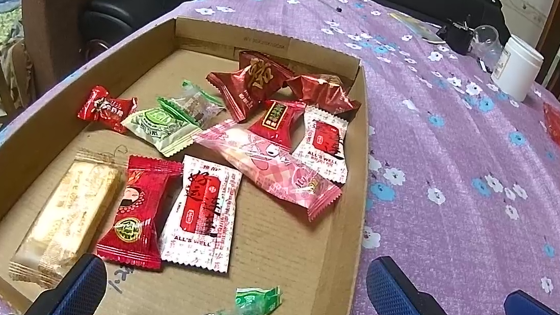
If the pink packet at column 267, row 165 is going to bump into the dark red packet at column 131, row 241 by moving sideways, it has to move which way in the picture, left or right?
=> Left.
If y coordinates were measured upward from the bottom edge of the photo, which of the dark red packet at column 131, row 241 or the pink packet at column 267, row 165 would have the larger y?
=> The pink packet.
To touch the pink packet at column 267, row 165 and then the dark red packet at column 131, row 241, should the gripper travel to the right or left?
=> Left.
